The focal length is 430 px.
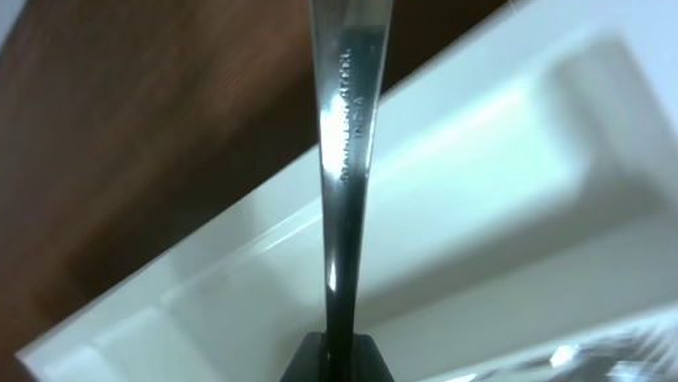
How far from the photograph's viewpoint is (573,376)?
21.4cm

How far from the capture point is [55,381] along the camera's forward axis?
32.7 cm

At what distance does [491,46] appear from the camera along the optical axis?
13.8 centimetres

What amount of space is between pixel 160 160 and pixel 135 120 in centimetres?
2.9

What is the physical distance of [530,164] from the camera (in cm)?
18.9

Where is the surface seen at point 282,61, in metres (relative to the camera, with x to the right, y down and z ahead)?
(-0.028, -0.065, 0.214)

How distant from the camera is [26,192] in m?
0.326

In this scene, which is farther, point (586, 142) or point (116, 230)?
point (116, 230)

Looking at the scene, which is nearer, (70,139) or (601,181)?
(601,181)

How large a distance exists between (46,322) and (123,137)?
0.229 m

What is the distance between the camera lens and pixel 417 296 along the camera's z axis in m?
0.230

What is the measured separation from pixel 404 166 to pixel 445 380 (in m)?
0.100

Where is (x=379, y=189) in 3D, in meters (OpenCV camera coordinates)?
(0.021, -0.001, 0.219)

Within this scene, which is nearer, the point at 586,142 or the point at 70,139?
the point at 586,142

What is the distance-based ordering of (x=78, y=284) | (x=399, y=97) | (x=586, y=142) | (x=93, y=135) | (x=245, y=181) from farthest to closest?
(x=78, y=284)
(x=93, y=135)
(x=245, y=181)
(x=586, y=142)
(x=399, y=97)

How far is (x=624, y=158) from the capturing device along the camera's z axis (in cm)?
17.1

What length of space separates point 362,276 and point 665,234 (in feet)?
0.456

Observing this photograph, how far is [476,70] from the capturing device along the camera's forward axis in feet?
0.467

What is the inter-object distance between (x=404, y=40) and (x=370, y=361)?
15.3cm

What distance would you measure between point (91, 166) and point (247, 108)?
0.136m

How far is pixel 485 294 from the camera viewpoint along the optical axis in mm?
209

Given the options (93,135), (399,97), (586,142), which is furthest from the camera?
(93,135)

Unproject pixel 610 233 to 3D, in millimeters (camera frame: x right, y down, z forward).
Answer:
(117, 18, 183)
